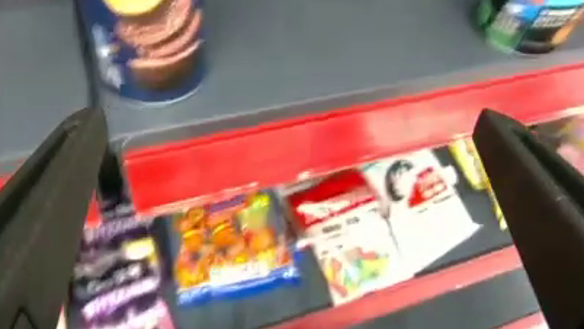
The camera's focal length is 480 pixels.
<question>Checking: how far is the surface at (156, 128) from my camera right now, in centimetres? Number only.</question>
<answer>23.8</answer>
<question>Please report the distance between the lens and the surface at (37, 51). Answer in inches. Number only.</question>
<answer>10.9</answer>
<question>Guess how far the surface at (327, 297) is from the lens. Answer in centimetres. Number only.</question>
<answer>64.5</answer>
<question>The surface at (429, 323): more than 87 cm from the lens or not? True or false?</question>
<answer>true</answer>
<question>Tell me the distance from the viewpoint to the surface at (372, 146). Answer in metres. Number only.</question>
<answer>0.283</answer>
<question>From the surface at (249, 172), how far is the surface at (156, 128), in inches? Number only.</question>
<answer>2.1</answer>
